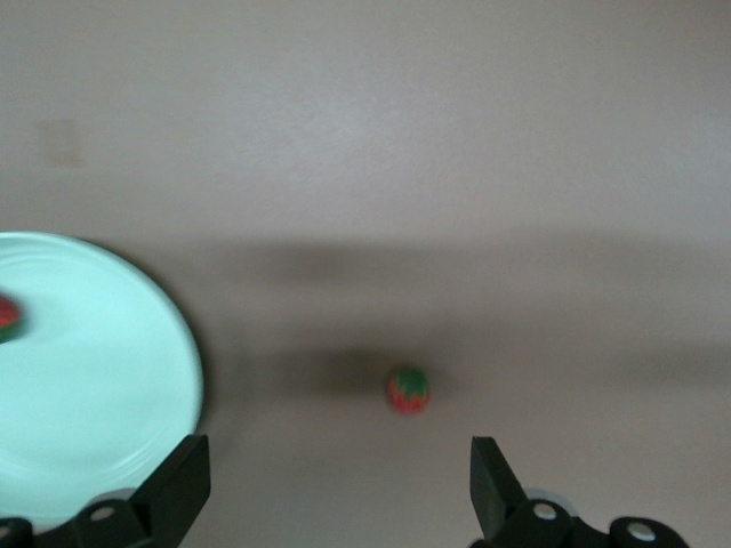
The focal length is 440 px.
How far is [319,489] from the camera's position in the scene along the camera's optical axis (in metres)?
0.34

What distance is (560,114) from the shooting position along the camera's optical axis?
1.002ft

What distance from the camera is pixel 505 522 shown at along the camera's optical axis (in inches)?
4.24

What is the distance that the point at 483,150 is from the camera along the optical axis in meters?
0.30

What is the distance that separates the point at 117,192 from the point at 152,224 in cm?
2.9

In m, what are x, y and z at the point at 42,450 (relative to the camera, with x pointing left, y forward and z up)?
(0.226, 0.304, -0.119)

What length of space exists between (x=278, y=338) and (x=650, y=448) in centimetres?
31.7

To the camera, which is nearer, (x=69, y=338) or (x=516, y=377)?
(x=69, y=338)

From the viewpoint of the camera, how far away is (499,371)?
1.103 ft

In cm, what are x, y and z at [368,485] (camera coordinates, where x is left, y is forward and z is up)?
(0.1, 34.3, -16.1)

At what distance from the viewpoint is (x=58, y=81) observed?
0.27 m

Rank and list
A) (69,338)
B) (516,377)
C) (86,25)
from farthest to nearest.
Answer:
(516,377) > (69,338) > (86,25)

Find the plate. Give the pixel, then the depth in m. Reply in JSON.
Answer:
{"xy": [91, 378], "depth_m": 0.300}

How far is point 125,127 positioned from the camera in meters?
0.28

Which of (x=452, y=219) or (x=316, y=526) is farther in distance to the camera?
(x=316, y=526)

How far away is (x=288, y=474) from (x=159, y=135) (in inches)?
10.11

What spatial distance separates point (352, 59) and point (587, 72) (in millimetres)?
162

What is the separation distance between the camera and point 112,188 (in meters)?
0.28
